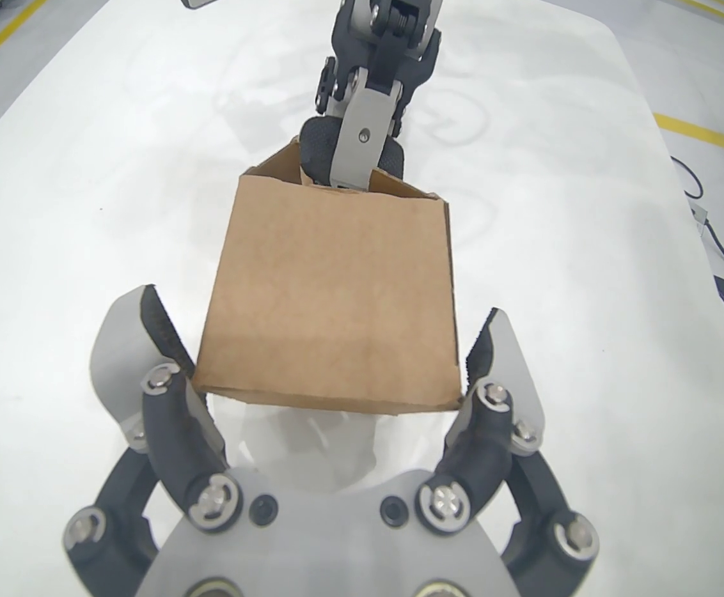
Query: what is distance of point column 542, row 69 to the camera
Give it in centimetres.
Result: 32.0
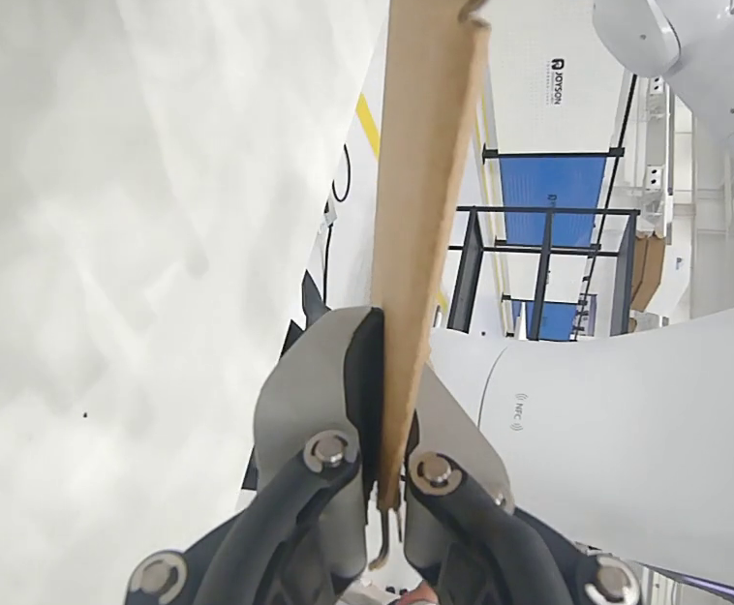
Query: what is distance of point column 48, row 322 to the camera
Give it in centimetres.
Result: 21.4
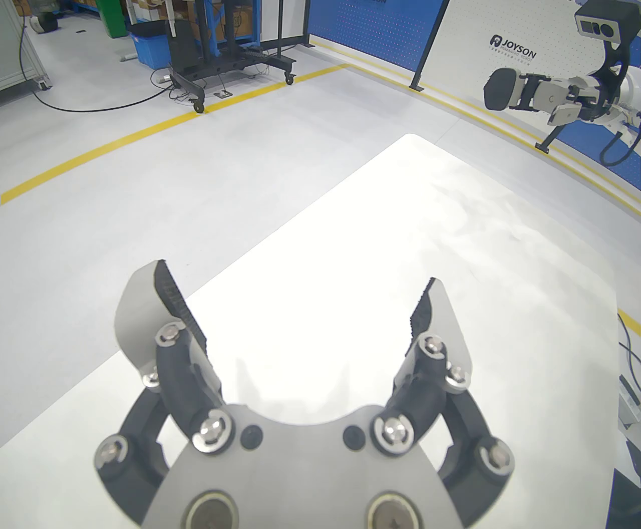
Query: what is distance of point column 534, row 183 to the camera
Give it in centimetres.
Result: 181.0
